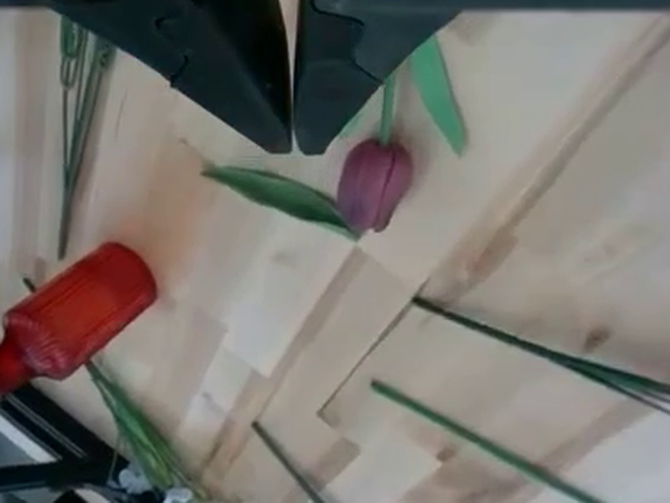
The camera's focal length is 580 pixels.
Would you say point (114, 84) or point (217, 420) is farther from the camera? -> point (217, 420)
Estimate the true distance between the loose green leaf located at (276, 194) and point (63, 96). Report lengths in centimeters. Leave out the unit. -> 16.2
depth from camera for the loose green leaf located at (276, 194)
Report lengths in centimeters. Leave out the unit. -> 32.6
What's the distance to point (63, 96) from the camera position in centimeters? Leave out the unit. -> 36.8
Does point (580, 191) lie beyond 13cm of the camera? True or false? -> True
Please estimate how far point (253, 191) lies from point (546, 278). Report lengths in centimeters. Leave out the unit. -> 16.6
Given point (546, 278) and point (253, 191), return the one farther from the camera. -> point (253, 191)
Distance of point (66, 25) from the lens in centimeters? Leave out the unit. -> 32.7
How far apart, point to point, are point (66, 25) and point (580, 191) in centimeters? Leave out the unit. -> 29.2
